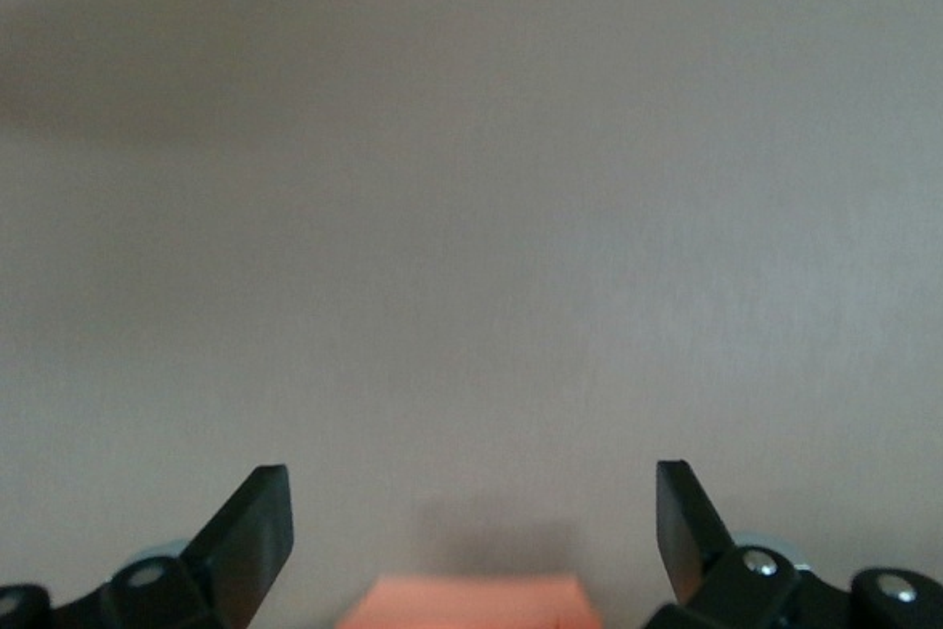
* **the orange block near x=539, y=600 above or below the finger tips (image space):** below
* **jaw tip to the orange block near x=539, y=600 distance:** 7 cm
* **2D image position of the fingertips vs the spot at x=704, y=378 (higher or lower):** lower
